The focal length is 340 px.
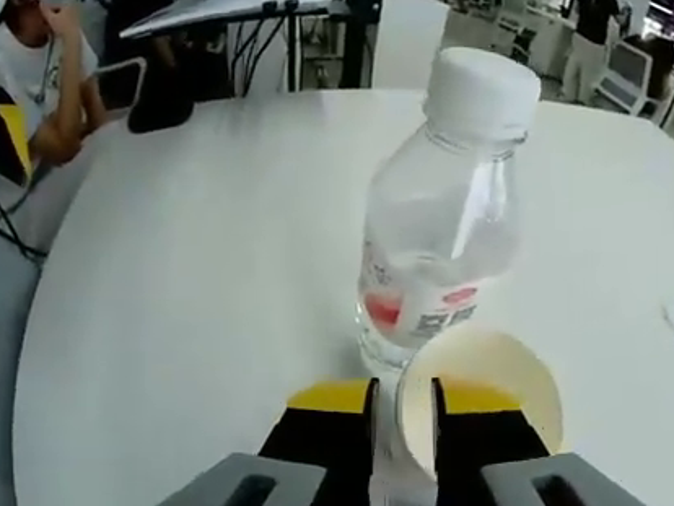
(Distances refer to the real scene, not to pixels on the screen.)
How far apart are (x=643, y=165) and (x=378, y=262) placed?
58.9 centimetres

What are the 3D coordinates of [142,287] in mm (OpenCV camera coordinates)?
(-153, 28, 237)

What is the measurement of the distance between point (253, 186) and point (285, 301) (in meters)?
0.13

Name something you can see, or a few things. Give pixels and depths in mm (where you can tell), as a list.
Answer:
- clear plastic water bottle (443,222)
- white round table (158,319): 220 mm
- cream paper cup (502,355): 118 mm

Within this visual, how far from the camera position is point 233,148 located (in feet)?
1.18

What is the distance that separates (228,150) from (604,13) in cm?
339.1

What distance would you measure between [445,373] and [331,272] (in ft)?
0.47

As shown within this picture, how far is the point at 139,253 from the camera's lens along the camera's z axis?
25.9 cm

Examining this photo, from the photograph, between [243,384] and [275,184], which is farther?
[275,184]

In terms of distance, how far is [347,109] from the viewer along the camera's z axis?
1.400 ft

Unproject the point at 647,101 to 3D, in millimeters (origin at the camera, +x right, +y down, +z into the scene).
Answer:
(2133, -1059, 1498)

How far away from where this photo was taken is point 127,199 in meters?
0.30

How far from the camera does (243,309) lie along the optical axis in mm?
230

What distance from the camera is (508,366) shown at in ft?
0.38

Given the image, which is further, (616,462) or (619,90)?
(619,90)

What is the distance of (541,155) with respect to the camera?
0.38m

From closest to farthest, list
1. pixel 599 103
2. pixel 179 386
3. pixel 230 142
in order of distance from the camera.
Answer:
pixel 179 386 → pixel 230 142 → pixel 599 103

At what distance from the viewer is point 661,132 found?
0.54 meters
